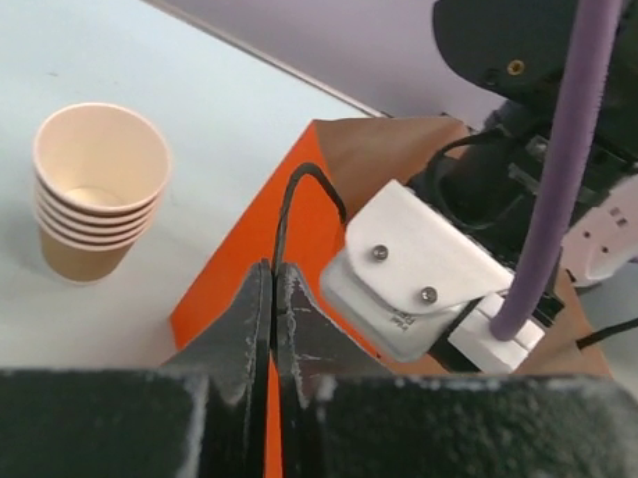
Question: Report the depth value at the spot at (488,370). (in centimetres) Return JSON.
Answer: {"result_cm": 16.3}

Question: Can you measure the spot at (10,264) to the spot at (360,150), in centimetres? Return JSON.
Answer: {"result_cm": 30.3}

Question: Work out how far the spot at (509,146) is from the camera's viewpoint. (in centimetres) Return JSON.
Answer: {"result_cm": 22.1}

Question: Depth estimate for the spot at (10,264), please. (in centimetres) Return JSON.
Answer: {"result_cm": 41.7}

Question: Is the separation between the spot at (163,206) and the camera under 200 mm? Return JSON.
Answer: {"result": false}

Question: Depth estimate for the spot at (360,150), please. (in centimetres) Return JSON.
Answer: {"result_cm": 29.7}

